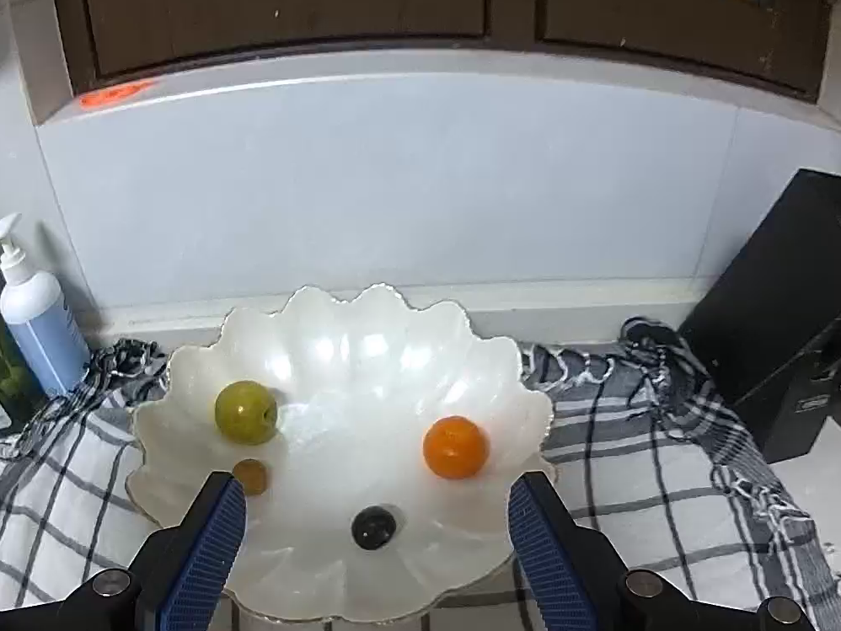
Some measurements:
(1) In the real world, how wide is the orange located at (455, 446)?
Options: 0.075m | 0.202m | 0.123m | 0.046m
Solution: 0.046m
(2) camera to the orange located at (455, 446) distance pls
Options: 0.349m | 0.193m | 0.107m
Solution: 0.349m
